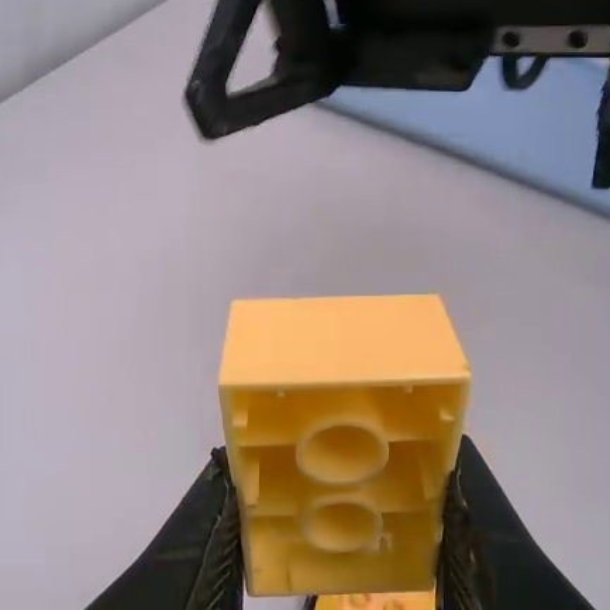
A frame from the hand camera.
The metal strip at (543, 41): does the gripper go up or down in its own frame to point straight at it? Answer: up
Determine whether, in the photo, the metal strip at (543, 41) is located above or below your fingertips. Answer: above
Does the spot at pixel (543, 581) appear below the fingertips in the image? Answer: yes
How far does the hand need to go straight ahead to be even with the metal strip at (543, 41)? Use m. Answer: around 0.116 m
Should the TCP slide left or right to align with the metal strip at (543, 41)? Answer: right
